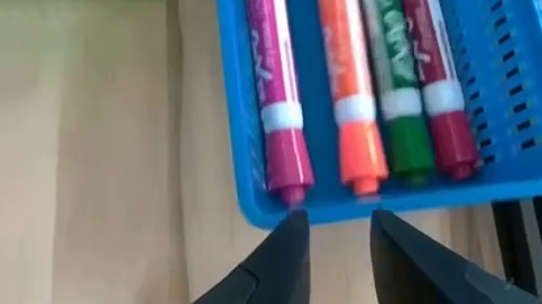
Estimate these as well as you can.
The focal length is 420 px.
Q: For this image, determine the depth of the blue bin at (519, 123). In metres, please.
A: 0.154 metres
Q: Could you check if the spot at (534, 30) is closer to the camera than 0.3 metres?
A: yes
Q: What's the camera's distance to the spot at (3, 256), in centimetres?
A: 17.0 centimetres
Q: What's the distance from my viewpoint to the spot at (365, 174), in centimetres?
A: 16.2 centimetres
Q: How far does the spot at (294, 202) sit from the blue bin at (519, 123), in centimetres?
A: 9.1 centimetres
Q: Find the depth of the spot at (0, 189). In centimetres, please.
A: 17.6 centimetres
